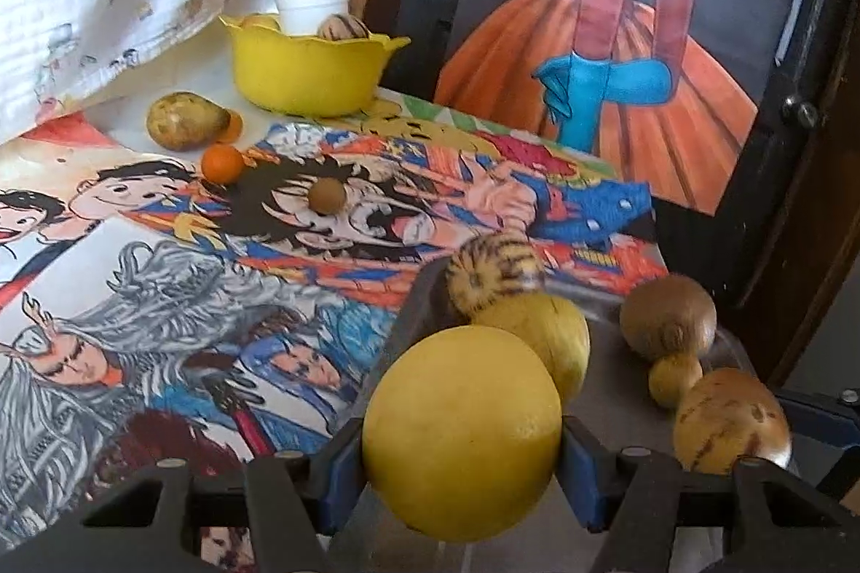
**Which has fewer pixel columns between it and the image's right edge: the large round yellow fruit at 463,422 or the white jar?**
the large round yellow fruit

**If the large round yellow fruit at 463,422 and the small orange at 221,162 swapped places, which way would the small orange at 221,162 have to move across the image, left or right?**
right

